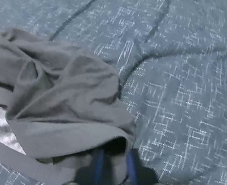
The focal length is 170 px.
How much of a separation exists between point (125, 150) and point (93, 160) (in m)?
0.03

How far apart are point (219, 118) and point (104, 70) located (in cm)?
12.1

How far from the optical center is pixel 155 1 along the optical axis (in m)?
0.24

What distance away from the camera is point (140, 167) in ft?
0.30

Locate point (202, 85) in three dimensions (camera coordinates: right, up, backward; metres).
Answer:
(0.091, 0.009, -0.162)

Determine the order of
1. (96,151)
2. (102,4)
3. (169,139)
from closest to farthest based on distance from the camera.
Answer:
(96,151) → (169,139) → (102,4)

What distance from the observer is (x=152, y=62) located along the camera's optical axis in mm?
174

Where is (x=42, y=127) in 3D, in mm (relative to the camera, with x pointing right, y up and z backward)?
(-58, -27, -130)

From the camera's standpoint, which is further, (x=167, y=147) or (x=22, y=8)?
(x=22, y=8)

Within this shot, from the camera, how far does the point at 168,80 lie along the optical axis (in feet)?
0.53

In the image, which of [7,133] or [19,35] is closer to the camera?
[7,133]

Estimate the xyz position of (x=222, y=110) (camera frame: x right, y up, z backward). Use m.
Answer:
(0.109, -0.016, -0.148)

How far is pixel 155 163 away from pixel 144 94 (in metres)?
0.06

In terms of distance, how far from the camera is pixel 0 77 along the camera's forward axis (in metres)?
0.15

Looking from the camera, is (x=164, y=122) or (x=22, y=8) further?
(x=22, y=8)

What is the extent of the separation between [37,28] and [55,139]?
6.12 inches

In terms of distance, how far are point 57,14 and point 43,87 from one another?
128mm

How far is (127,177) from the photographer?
119mm

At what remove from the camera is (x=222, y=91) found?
16.0cm

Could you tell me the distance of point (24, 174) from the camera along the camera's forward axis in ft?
0.38

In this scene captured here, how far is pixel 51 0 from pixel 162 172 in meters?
0.28

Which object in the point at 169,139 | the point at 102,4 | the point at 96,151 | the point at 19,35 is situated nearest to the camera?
the point at 96,151

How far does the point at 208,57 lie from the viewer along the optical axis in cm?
18.1
